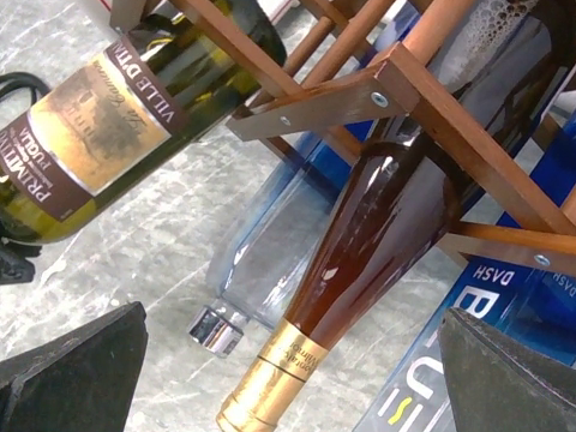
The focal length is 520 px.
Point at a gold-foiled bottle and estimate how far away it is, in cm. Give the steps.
Position in the image: (163, 84)
Opposite edges: (63, 83), (139, 180)
Size in pixels = √((139 - 63)² + (180 - 83)²) = 123 px
Real size ≈ 6.8 cm
Distance = focal length × real size / size in pixels = 520 × 6.8 / 123 = 28.7 cm
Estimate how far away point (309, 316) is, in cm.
25.6
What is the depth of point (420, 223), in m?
0.257
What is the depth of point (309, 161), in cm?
34.8
